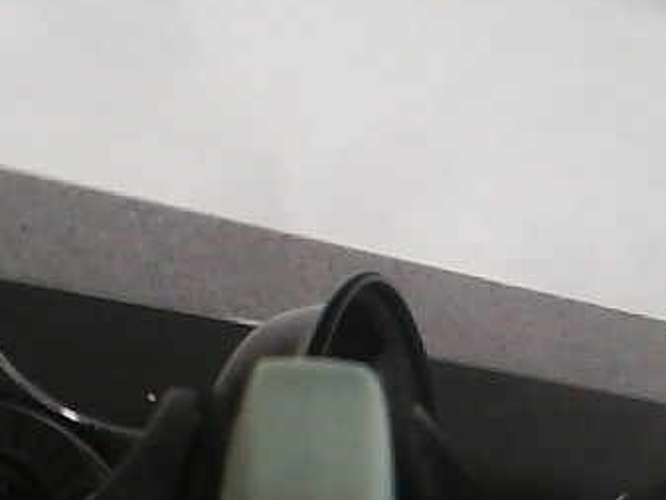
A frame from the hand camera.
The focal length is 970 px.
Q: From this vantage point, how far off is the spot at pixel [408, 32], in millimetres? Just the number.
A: 571
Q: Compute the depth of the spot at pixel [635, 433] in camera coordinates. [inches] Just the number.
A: 26.2
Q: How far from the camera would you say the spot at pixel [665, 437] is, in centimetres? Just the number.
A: 67.8
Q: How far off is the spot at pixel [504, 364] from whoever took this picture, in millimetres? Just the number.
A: 668
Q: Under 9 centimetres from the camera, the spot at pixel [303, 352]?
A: No.
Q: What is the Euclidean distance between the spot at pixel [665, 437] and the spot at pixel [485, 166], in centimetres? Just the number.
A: 22.4
